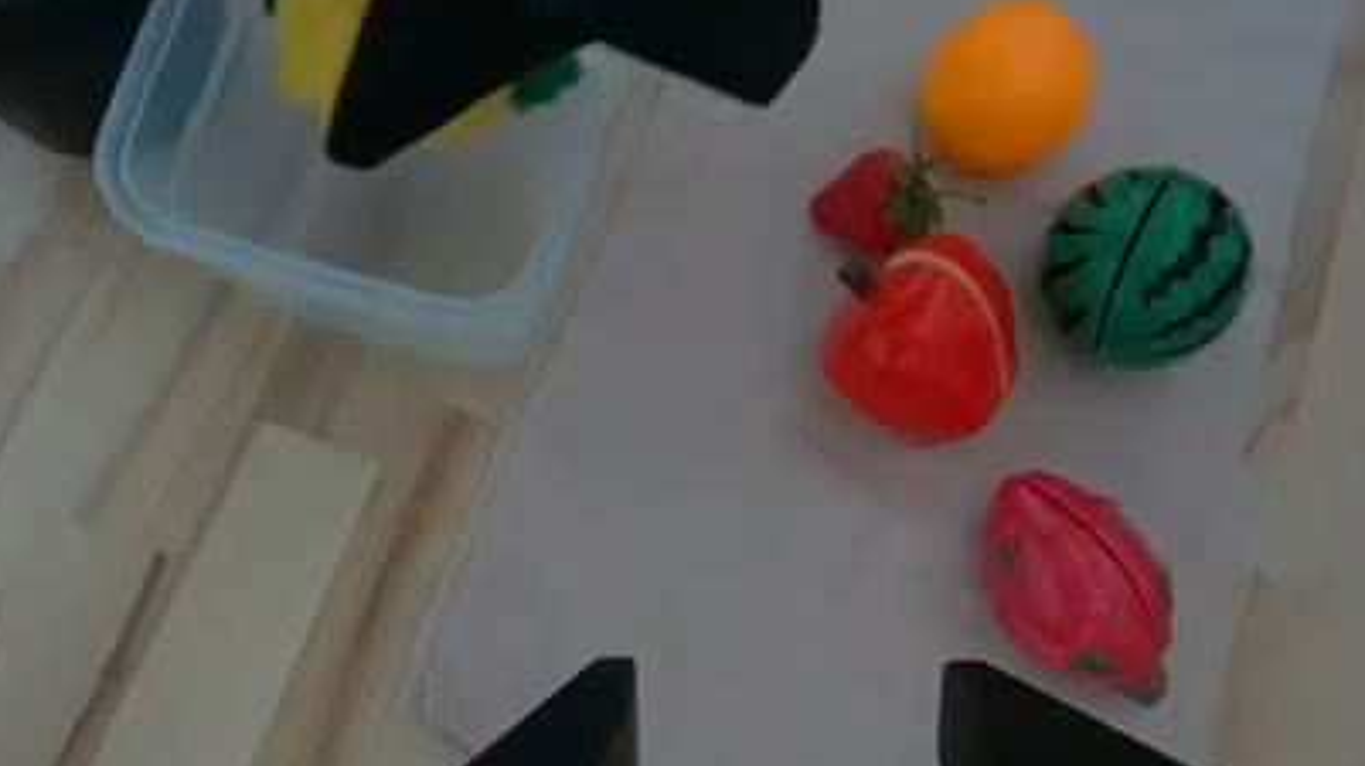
The watermelon @ column 1145, row 270 — how wide is it in reality?

About 6.0 centimetres, judging by the image.

